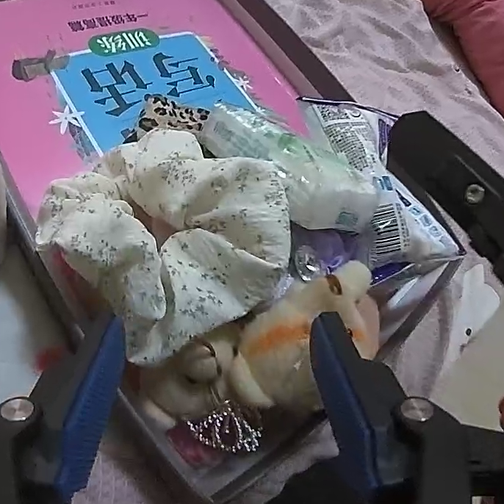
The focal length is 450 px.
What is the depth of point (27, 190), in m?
0.20
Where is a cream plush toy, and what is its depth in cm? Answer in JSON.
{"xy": [264, 365], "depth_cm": 15.3}
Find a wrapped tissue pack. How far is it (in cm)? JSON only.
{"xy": [301, 159], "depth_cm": 18.4}
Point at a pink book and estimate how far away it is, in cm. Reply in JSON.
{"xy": [110, 34], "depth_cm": 27.6}
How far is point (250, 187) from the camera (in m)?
0.17
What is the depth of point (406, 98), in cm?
37.6
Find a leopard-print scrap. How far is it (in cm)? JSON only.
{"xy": [173, 115], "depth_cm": 23.6}
